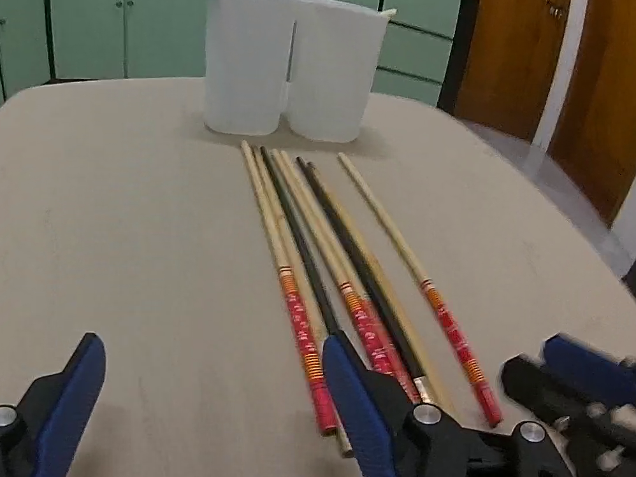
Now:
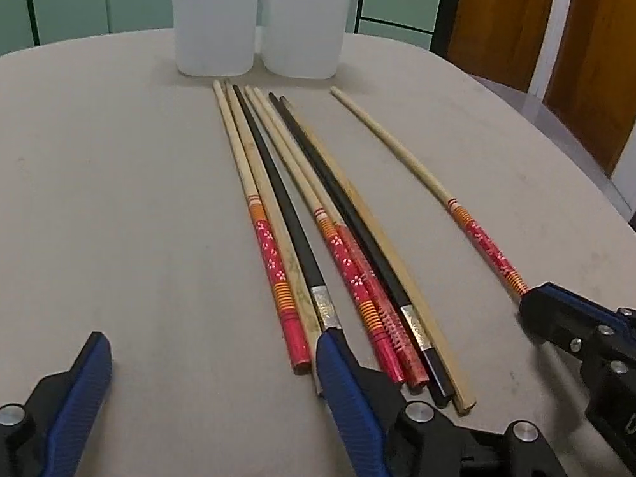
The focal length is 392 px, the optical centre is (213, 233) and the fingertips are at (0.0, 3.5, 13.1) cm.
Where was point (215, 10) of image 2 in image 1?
[247, 70]
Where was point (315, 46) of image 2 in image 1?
[339, 110]
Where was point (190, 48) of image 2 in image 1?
[220, 106]
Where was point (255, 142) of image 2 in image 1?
[283, 211]
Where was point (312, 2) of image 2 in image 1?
[340, 68]
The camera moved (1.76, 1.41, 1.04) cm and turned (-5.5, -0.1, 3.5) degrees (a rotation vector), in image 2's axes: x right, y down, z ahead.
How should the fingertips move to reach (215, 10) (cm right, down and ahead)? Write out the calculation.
Match in image 1: (247, 70)
Lens distortion: too large to triangulate
Depth ~ 26.5 cm
Right of the camera ~ 0.1 cm
Down from the camera ~ -17.1 cm
From the fingertips = (right, down, depth) - fingertips = (0.1, -17.1, 26.5) - (0.0, 3.5, 13.1) = (0.1, -20.6, 13.4) cm
Between the fingers? no
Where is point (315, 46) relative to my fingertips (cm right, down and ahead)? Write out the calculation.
Match in image 1: (339, 110)
Lens distortion: large, but it mostly cancels out here
Corrected for the turn = (339, 110) rotated by (5.5, 0.1, -3.5) degrees = (335, 59)
Shift in x = 335 - 315 = 20 px
Pixels from centre = 335 - 213 = 122 px
Depth = (focal length * move right - pixels from centre * move ahead) / shift = (392 * 1.76 - 122 * 1.04) / 20 = (689.92 - 126.88) / 20 = 563.04 / 20 = 28.2 cm
Right of the camera ~ 8.2 cm
Down from the camera ~ -15.2 cm
From the fingertips = (right, down, depth) - fingertips = (8.2, -15.2, 28.2) - (0.0, 3.5, 13.1) = (8.2, -18.7, 15.1) cm
Between the fingers? no
